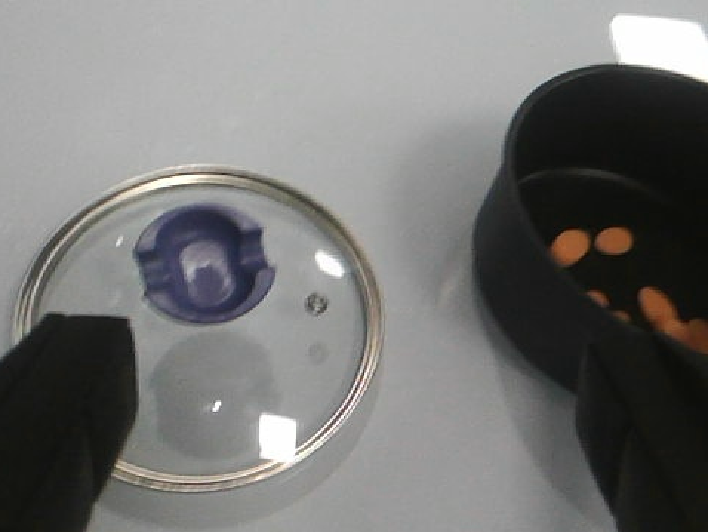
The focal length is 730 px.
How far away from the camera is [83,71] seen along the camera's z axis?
41.6cm

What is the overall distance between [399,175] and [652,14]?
25.1 cm

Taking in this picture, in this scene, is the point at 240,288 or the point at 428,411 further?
the point at 428,411

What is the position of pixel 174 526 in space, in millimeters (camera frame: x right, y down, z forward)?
(-74, 107, 315)

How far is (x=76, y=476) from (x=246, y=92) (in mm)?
361

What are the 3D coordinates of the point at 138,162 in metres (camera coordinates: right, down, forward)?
(-0.116, -0.056, 0.392)

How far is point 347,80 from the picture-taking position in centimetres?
44.2

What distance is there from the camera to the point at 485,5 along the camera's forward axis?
0.494 meters

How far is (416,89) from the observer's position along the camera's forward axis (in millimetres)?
446

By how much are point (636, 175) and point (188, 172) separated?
0.828 ft

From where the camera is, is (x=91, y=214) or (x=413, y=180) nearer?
(x=91, y=214)

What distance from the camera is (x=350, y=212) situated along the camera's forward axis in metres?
0.398

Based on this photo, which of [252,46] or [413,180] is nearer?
[413,180]

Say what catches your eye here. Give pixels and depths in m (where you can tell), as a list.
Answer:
- glass lid [202, 325]
- ham [648, 303]: 0.384 m

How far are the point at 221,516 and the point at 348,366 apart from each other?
0.086 metres

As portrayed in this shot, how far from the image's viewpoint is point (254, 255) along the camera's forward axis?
1.049 feet

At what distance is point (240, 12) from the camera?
1.496 feet

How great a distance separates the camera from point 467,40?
47.4cm
